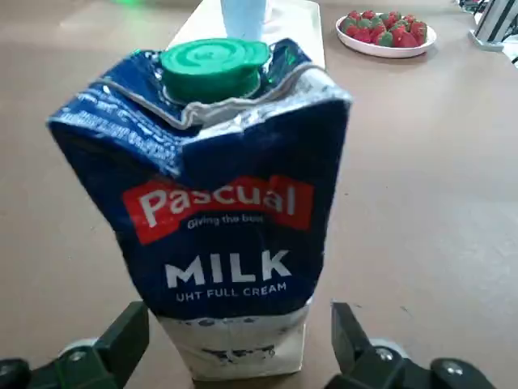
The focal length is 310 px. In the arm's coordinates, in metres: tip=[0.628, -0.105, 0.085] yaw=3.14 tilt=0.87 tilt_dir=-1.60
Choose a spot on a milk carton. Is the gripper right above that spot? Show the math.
Milk carton: pixel (222, 211)
Where the gripper would land: (242, 305)
Offset right in the image ~ -0.004 m
Offset up in the image ~ -0.005 m, after correcting for the viewing angle (in raw pixels, the point is above the landing spot)
Image right, in the arm's axes = (cos(yaw), sin(yaw)) = (cos(3.14), sin(3.14)) = (-1.000, 0.002)
Image up, in the arm's axes = (-sin(yaw), cos(yaw)) = (-0.002, -1.000)
Move = offset right * image right + offset up * image up = -0.004 * (-1.000, 0.002) + (-0.005) * (-0.002, -1.000) = (0.004, 0.005) m
Goal = tip + move = (0.628, -0.105) + (0.004, 0.005) = (0.632, -0.100) m
Distance to move = sqrt(0.004**2 + 0.005**2) = 0.006 m
Lined up (within 0.02 m)? 0.006 < 0.02, so yes
